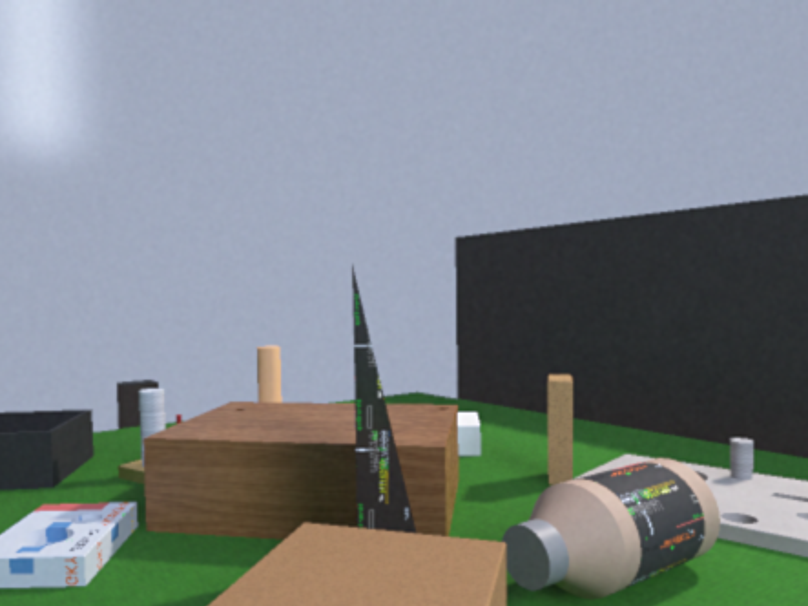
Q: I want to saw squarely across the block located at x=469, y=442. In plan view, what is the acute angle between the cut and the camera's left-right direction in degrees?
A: Approx. 3 deg.
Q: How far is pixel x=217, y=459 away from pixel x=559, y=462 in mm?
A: Approx. 269 mm.
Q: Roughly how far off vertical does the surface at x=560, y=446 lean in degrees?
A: Approx. 0 deg.
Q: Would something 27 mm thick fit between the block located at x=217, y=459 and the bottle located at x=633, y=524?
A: Yes.
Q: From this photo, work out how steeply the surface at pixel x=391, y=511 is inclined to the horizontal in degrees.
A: Approx. 90 deg.
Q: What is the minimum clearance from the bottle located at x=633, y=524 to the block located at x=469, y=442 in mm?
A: Approx. 228 mm.
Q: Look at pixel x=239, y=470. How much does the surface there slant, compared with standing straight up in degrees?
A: Approx. 0 deg.
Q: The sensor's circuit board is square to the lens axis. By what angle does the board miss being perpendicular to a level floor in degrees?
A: Approx. 1 deg.
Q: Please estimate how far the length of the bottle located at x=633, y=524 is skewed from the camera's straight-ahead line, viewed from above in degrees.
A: Approx. 52 deg.
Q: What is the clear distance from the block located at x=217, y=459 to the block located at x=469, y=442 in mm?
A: Approx. 85 mm.
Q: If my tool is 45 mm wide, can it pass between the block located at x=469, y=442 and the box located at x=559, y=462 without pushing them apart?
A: Yes.
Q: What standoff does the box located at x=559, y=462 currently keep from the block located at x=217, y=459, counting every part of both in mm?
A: Approx. 71 mm.
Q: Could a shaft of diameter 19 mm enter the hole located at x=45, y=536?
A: Yes.
